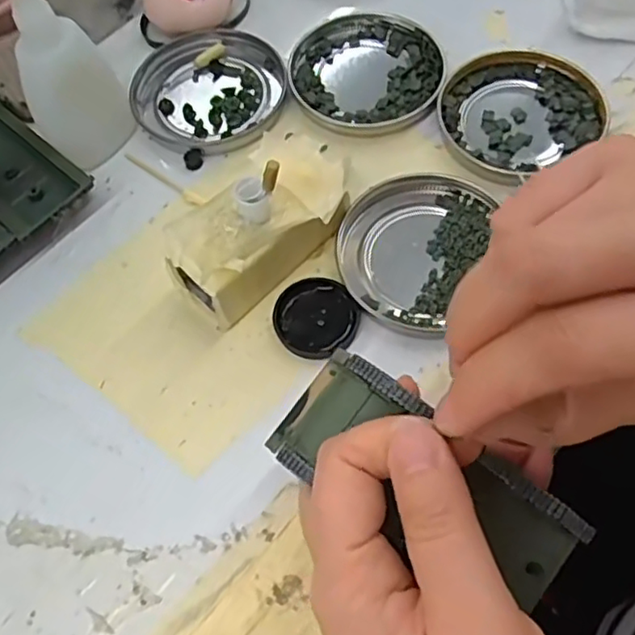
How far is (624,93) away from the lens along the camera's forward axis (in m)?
0.33

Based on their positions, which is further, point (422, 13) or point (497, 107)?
point (422, 13)

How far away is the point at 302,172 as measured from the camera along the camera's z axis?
0.900 feet

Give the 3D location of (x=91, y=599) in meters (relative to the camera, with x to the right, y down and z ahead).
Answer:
(-0.082, 0.103, 0.236)

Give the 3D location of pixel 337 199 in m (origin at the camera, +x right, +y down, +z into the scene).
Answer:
(0.008, -0.048, 0.263)

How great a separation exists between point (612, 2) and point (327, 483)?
29.1 cm

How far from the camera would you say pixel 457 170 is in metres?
0.31

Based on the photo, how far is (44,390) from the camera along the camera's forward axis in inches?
10.83

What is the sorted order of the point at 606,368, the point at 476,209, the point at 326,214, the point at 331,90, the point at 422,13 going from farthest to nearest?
the point at 422,13
the point at 331,90
the point at 476,209
the point at 326,214
the point at 606,368

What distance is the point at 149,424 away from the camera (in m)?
0.27

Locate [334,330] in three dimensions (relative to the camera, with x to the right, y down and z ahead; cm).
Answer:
(0.7, 0.5, 27.6)

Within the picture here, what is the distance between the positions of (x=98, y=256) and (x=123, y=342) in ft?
0.15

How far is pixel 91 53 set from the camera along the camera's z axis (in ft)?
0.98

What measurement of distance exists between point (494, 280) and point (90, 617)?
0.19 m

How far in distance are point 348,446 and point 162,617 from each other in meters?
0.10

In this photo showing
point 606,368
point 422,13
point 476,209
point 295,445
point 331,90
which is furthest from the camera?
point 422,13

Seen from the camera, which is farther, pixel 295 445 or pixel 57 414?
pixel 57 414

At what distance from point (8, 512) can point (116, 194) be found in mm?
153

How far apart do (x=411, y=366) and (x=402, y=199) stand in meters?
0.08

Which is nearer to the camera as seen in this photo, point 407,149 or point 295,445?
point 295,445

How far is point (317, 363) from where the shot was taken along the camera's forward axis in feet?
0.89

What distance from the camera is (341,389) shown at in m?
0.22

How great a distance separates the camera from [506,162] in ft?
1.01
